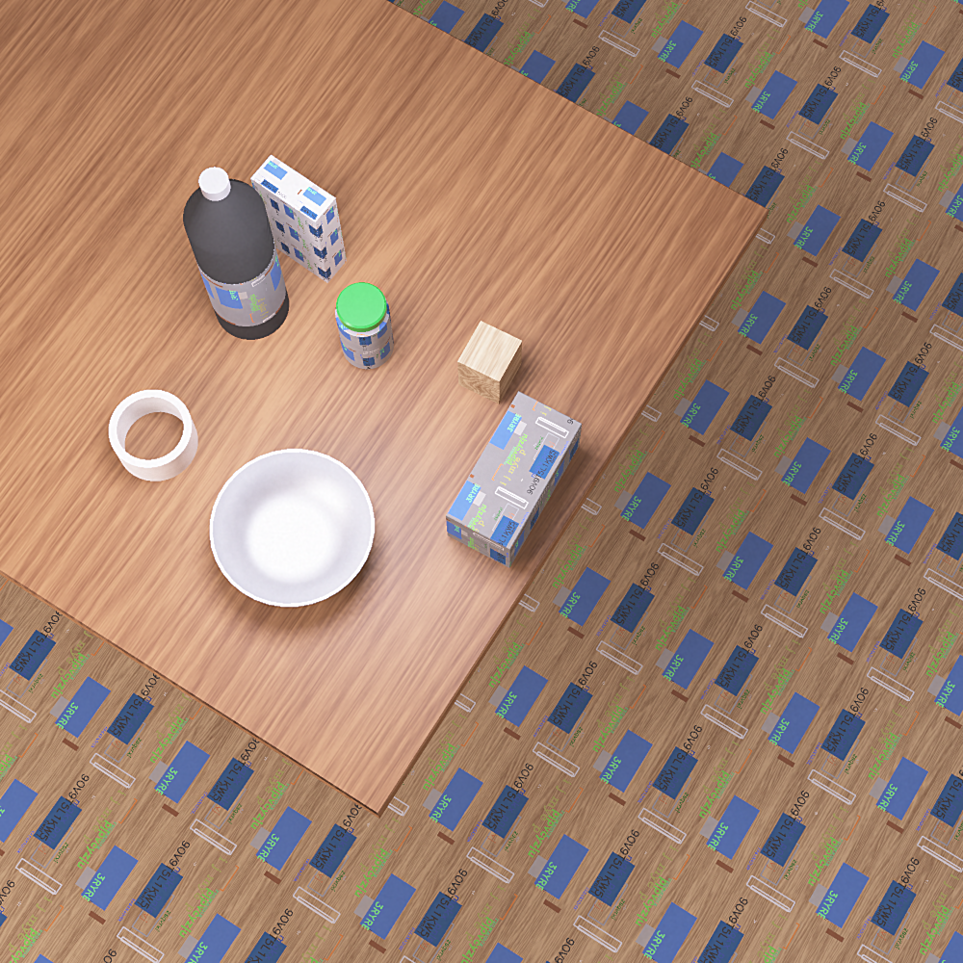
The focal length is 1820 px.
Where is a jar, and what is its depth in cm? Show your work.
Location: (364, 325)
Edge pixels: (338, 330), (390, 320)
Apparent span = sqrt((390 - 338)**2 + (330 - 320)**2) = 53 px
Physical span ~ 5.9 cm
Distance from the camera = focal length * physical span / apparent span = 1820 * 5.9 / 53 = 202.6 cm
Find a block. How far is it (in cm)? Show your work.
Location: (489, 362)
Edge pixels: (464, 350), (514, 375)
Apparent span = sqrt((514 - 464)**2 + (375 - 350)**2) = 56 px
Physical span ~ 6.5 cm
Distance from the camera = focal length * physical span / apparent span = 1820 * 6.5 / 56 = 211.2 cm
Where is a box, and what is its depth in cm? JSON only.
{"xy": [301, 219], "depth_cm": 201.9}
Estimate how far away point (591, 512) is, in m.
2.771
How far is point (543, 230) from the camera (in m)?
2.172
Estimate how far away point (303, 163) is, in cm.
220.3
